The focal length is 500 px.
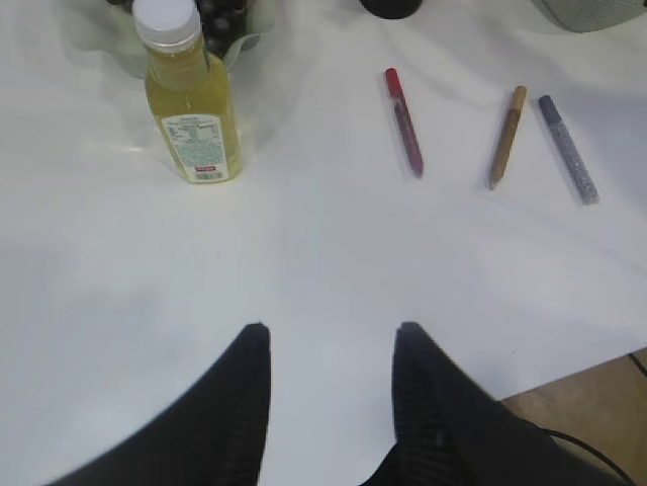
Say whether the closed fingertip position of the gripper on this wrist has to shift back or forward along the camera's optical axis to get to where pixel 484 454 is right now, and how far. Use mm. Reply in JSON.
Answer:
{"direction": "back", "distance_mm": 52}

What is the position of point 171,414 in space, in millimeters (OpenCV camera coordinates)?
(-24, 30, 80)

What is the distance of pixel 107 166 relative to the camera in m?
0.494

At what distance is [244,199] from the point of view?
0.493m

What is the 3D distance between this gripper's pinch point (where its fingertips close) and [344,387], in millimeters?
338

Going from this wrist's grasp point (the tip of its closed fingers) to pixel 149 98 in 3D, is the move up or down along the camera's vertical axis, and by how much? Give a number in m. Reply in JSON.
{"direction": "up", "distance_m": 0.127}

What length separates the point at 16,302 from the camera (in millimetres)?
444

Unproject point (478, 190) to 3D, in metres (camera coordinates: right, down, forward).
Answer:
(0.159, -0.036, 0.515)

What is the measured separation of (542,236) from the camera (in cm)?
50.4

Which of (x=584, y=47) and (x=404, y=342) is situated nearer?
(x=404, y=342)

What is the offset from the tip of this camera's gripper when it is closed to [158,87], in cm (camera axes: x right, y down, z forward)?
(-12.4, -13.3, 24.5)

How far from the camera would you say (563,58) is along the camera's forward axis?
1.915 ft

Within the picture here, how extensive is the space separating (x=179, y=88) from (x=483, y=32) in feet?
1.282

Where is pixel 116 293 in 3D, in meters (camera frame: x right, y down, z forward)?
(-0.188, 0.060, 0.453)

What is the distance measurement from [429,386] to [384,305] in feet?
1.260

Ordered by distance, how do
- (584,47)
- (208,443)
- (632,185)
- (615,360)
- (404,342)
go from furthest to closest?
(584,47) → (632,185) → (615,360) → (404,342) → (208,443)

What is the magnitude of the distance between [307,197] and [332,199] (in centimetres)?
2.4

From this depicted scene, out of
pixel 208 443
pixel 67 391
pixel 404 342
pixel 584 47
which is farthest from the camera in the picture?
pixel 584 47

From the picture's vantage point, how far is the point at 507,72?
1.872 ft

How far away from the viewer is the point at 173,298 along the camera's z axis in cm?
45.5

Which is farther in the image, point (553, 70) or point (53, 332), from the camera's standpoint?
point (553, 70)

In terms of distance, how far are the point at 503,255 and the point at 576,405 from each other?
0.922 metres

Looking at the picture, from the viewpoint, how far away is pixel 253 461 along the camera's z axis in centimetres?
10.0

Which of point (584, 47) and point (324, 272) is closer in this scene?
point (324, 272)

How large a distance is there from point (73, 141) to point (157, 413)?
277 millimetres

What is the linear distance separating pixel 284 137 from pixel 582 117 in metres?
0.331

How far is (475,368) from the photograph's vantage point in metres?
0.455
